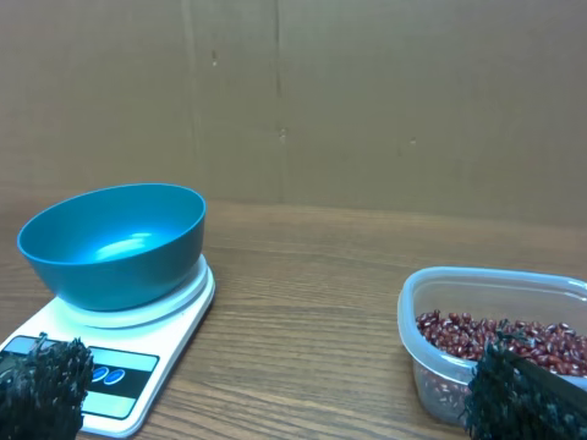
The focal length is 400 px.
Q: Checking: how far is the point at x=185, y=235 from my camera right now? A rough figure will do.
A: Around 34 cm.
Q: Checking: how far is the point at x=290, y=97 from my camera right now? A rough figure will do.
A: Around 58 cm.
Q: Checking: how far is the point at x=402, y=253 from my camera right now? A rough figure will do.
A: Around 50 cm.
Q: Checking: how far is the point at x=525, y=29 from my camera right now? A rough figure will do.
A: Around 48 cm.
